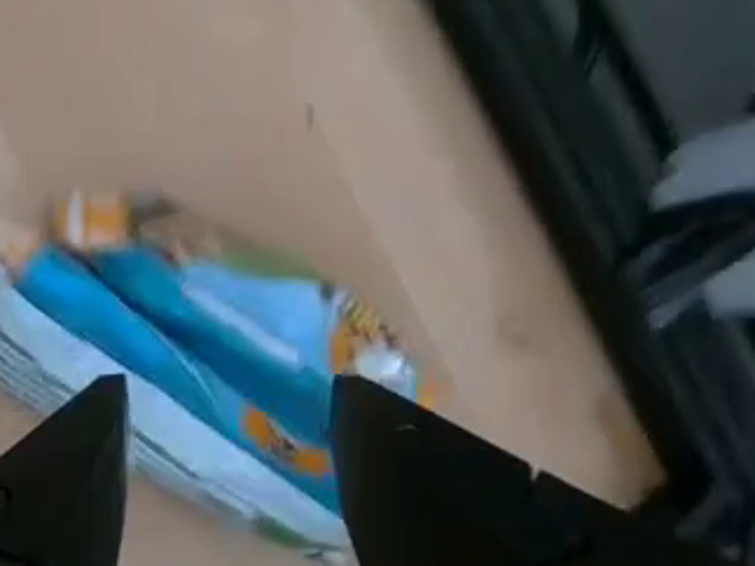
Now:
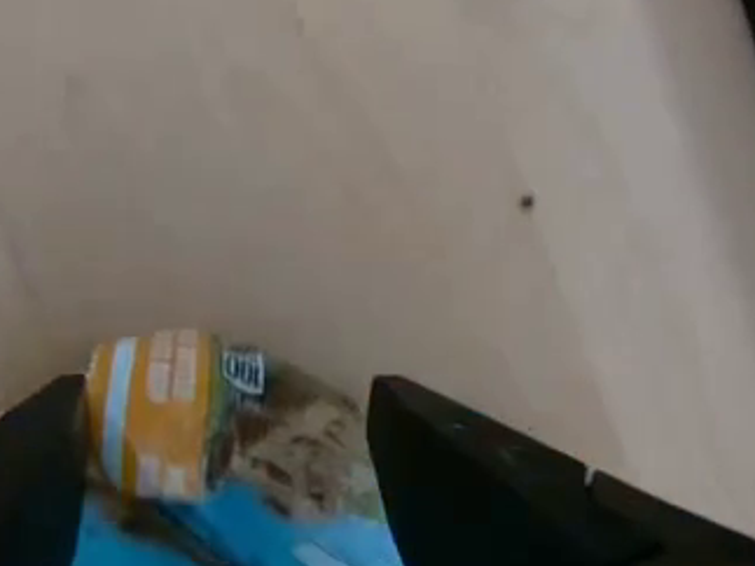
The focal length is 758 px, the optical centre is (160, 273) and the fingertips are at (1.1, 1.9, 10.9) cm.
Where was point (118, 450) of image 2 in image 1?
[77, 230]
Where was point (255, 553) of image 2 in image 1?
[157, 290]
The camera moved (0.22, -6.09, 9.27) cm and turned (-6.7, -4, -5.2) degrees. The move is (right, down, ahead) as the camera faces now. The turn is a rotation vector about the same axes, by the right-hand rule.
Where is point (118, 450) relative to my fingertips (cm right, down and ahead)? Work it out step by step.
In image 1: (77, 230)
Lens distortion: small
Without the rotation = (77, 230) rotated by (6.7, 4, 5.2) degrees = (138, 136)
Shift in y = 136 - 450 = -314 px
Pixels from centre = 136 - 273 = -137 px
Depth = (focal length × move down - pixels from centre × move ahead) / shift = (758 × (-6.09) - (-137) × 9.27) / (-314) = (-4616.22 - (-1269.99)) / (-314) = -3346.23 / (-314) = 10.7 cm
Right of the camera = (x - centre x) × depth / focal length = (118 - 160) × 10.7 / 758 = -0.6 cm
Down from the camera = (y - centre y) × depth / focal length = (450 - 273) × 10.7 / 758 = 2.5 cm
From the fingertips = (right, down, depth) - fingertips = (-0.6, 2.5, 10.7) - (1.1, 1.9, 10.9) = (-1.7, 0.6, -0.2) cm
Between the fingers? yes
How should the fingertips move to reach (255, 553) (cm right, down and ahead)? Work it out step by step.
In image 1: (157, 290)
Lens distortion: small
Without the rotation = (157, 290) rotated by (6.7, 4, 5.2) degrees = (213, 203)
Shift in y = 203 - 553 = -350 px
Pixels from centre = 203 - 273 = -70 px
Depth = (focal length × move down - pixels from centre × move ahead) / shift = (758 × (-6.09) - (-70) × 9.27) / (-350) = (-4616.22 - (-648.9)) / (-350) = -3967.32 / (-350) = 11.3 cm
Right of the camera = (x - centre x) × depth / focal length = (255 - 160) × 11.3 / 758 = 1.4 cm
Down from the camera = (y - centre y) × depth / focal length = (553 - 273) × 11.3 / 758 = 4.2 cm
From the fingertips = (right, down, depth) - fingertips = (1.4, 4.2, 11.3) - (1.1, 1.9, 10.9) = (0.3, 2.3, 0.4) cm
Between the fingers? no
